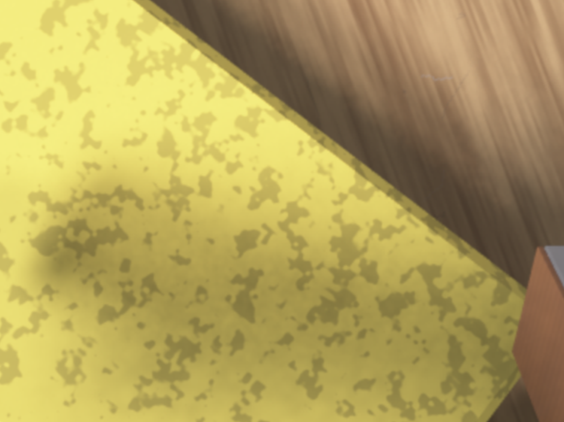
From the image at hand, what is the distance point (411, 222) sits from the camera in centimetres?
12.6

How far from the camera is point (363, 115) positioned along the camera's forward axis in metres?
0.156

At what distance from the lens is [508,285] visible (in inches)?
5.00

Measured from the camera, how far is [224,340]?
4.80 inches

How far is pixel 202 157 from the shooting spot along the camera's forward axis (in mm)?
124

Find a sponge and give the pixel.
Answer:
(172, 282)

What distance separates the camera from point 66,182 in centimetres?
12.2

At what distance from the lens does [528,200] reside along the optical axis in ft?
0.517
